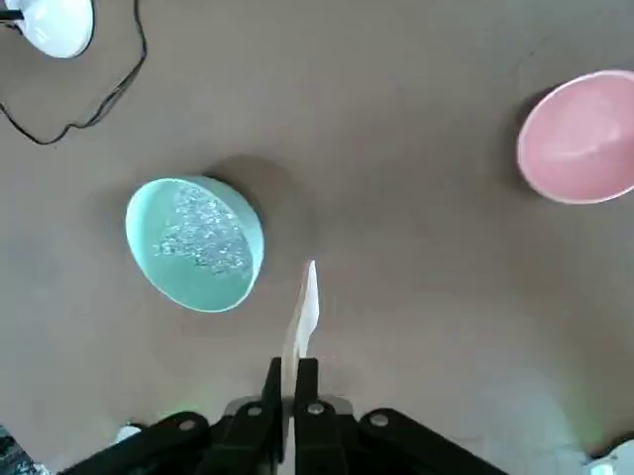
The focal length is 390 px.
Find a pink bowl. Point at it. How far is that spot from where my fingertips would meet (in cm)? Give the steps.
Where the fingertips would meet: pixel (297, 373), depth ≈ 15.6 cm
Pink bowl: pixel (576, 143), depth ≈ 39.0 cm
Ahead = object depth - fingertip depth = 39.0 - 15.6 = 23.4 cm
Right of the fingertips ≈ 27.3 cm
Down from the fingertips ≈ -15.2 cm
Straight-line distance = sqrt(ahead^2 + right^2 + down^2) = sqrt(23.4^2 + 27.3^2 + (-15.2)^2) = 39.0 cm
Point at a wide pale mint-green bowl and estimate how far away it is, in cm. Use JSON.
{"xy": [201, 291], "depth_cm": 56.5}
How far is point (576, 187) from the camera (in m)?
0.380
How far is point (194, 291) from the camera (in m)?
0.564
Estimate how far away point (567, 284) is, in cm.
46.8
